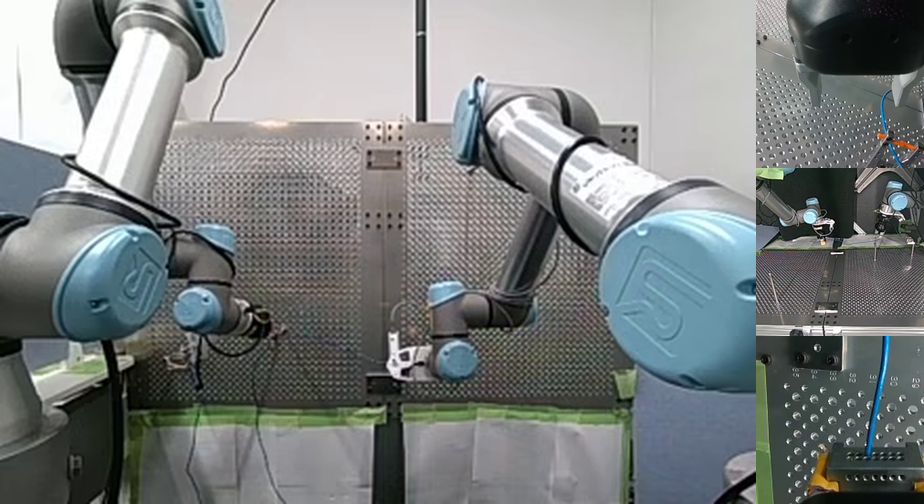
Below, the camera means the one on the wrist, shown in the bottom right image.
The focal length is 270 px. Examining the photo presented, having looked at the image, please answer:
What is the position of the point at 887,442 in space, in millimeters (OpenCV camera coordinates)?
(47, 22, 265)

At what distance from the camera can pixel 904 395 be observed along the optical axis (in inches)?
9.76

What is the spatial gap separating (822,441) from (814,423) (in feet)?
0.068

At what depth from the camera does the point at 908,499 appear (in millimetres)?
81

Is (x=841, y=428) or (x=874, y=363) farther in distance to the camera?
(x=841, y=428)

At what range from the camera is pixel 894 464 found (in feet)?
0.368

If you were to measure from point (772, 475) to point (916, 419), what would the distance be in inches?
7.05

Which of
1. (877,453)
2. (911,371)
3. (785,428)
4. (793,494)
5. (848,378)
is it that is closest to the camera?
(877,453)

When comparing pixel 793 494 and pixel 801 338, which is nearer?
pixel 801 338

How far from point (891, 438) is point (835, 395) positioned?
0.069 m

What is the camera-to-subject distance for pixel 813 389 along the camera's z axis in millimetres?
279

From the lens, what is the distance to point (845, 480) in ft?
0.378

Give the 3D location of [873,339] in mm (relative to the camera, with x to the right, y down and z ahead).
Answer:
(30, -72, 245)

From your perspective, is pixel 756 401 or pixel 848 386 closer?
pixel 848 386

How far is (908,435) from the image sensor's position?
25.5cm

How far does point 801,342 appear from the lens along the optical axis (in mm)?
268

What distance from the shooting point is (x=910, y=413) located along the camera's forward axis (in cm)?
24.9

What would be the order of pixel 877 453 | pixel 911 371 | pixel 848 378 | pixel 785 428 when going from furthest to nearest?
pixel 785 428, pixel 848 378, pixel 911 371, pixel 877 453

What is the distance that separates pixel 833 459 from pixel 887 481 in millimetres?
25

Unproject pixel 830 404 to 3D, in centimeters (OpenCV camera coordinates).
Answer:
(-0.9, -1.6, 27.8)

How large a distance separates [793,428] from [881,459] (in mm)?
196

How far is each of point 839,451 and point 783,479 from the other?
21.6 cm

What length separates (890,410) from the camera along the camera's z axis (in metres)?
0.256
